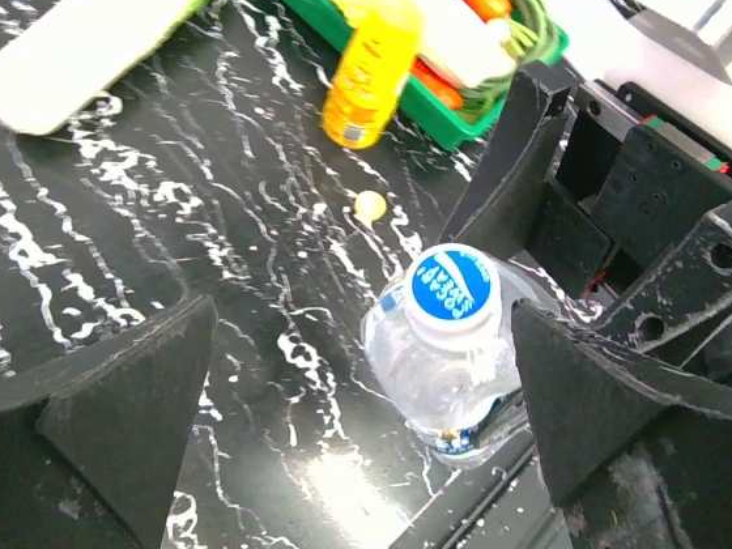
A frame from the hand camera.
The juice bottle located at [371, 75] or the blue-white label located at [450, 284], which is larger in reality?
the juice bottle
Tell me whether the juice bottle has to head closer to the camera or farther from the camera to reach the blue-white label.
closer
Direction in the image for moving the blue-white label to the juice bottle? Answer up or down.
up
